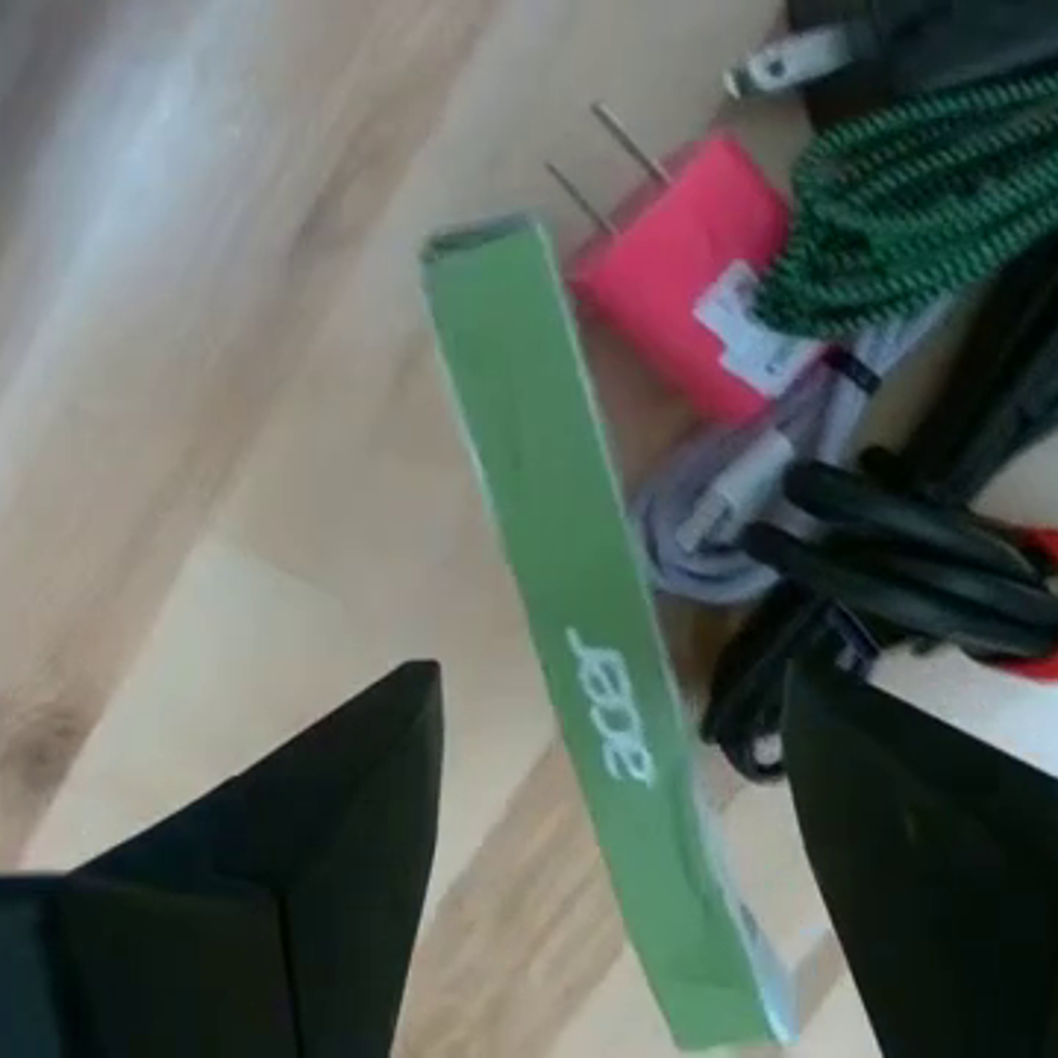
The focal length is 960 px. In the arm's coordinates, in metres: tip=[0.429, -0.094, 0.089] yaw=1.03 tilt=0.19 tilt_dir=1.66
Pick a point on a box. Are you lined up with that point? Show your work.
Box: pixel (598, 636)
Going straight down, the gripper lands at: (610, 681)
Offset right in the image ≈ -0.001 m
Offset up in the image ≈ 0.006 m
Image right, in the arm's axes = (cos(yaw), sin(yaw)) = (cos(1.03), sin(1.03)) = (0.515, 0.857)
Image up, in the arm's axes = (-sin(yaw), cos(yaw)) = (-0.857, 0.515)
Move = offset right × image right + offset up × image up = -0.001 × (0.515, 0.857) + 0.006 × (-0.857, 0.515) = (-0.006, 0.002) m
Target = tip + move = (0.429, -0.094) + (-0.006, 0.002) = (0.423, -0.092) m
Distance to move = √((-0.006)² + 0.002²) = 0.006 m
Lined up (within 0.02 m)? 0.006 < 0.02, so yes
